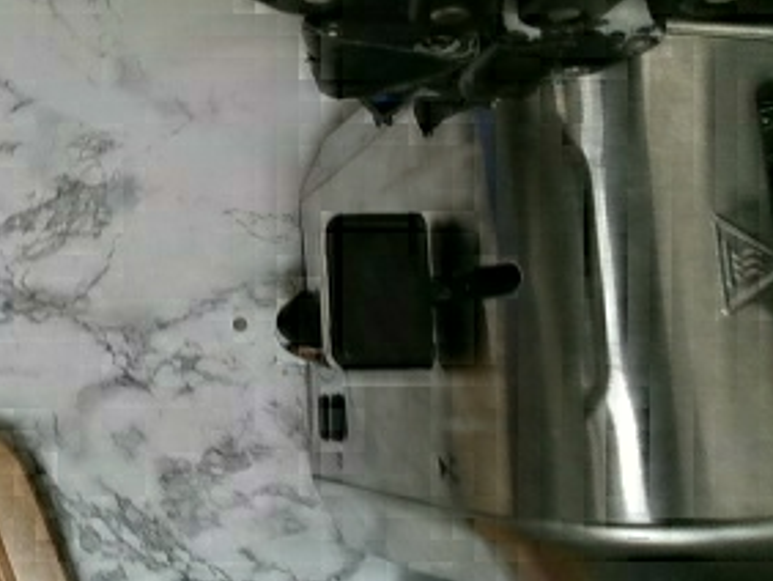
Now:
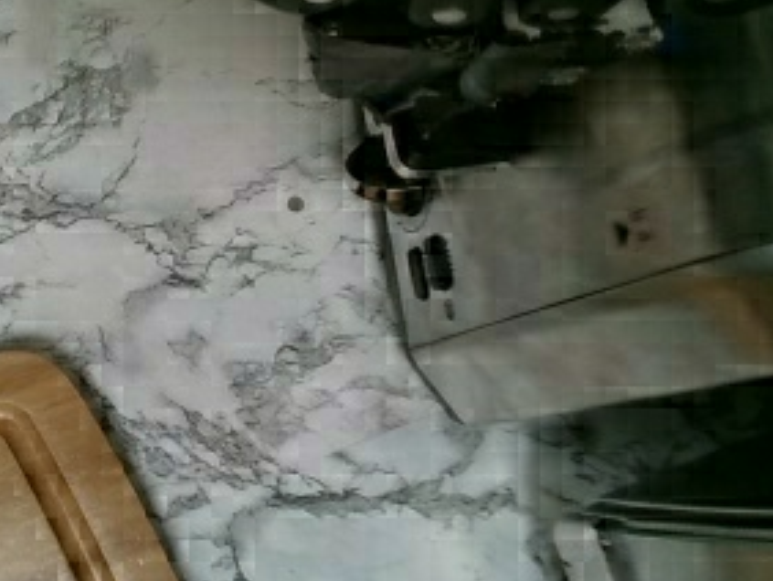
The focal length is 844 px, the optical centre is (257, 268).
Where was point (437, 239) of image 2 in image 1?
[340, 398]
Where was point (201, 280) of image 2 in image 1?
[148, 383]
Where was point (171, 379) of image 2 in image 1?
[109, 467]
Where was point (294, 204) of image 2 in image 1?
[239, 324]
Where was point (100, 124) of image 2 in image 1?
[82, 234]
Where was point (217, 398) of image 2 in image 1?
[147, 489]
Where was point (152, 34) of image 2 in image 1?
[139, 159]
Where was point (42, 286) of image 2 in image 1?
[11, 372]
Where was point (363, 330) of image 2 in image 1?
[281, 442]
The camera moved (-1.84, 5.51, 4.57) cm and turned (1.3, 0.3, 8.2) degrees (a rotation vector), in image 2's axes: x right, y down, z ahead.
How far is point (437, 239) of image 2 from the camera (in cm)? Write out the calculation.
Match in image 1: (340, 398)
Lens distortion: small
Without the rotation = (340, 398) rotated by (-1.3, -0.3, -8.2) degrees = (355, 405)
Disparity in y = 405 − 239 = 166 px
Pixels from centre = 405 − 268 = 137 px
Depth = (focal length × move down − pixels from centre × move ahead) / disparity = (844 × 5.51 − 137 × 4.57) / 166 = (4650.44 − 626.09) / 166 = 4024.35 / 166 = 24.2 cm
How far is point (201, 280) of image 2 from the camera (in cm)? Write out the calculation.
Match in image 1: (148, 383)
Lens distortion: small
Without the rotation = (148, 383) rotated by (-1.3, -0.3, -8.2) degrees = (162, 417)
Disparity in y = 417 − 280 = 137 px
Pixels from centre = 417 − 268 = 149 px
Depth = (focal length × move down − pixels from centre × move ahead) / disparity = (844 × 5.51 − 149 × 4.57) / 137 = (4650.44 − 680.93) / 137 = 3969.51 / 137 = 29.0 cm
